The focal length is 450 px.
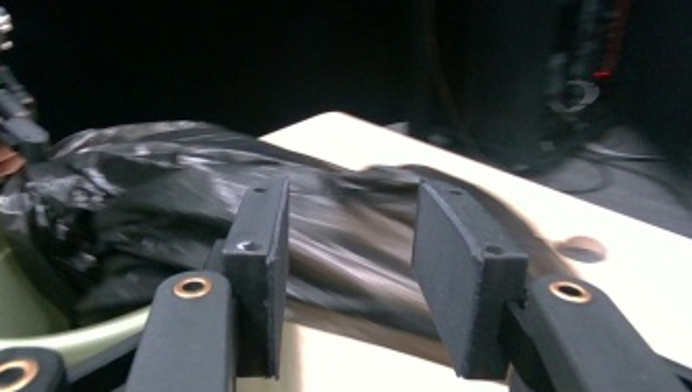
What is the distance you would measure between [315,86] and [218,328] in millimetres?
1574

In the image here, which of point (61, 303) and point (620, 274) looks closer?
point (61, 303)

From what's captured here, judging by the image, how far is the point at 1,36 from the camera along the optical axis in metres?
0.353

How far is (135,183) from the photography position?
27.7 cm

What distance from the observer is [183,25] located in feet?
3.982

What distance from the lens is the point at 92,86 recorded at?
1.128 metres

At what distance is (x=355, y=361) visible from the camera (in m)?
0.397

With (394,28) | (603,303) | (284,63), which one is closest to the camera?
(603,303)

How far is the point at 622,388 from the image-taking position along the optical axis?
0.175ft

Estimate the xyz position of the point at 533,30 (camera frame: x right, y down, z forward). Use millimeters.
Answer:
(633, -565, 1564)

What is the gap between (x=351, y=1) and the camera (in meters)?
1.537

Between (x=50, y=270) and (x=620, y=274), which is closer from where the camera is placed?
(x=50, y=270)

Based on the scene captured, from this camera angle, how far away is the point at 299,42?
1.471 metres

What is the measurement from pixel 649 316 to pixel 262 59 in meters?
1.249

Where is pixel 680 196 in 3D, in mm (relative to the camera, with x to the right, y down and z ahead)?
(1224, -2, 1756)

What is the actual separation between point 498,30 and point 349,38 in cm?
52.5

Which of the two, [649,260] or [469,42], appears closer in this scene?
[649,260]

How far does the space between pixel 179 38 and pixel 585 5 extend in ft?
5.112

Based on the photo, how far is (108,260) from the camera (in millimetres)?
275

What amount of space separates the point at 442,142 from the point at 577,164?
1.856ft

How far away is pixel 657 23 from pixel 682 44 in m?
0.139

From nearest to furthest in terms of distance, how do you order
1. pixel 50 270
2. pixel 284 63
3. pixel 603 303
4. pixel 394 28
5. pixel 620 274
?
pixel 603 303 < pixel 50 270 < pixel 620 274 < pixel 284 63 < pixel 394 28

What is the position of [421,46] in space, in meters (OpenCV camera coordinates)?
(0.281, -0.563, 1.705)
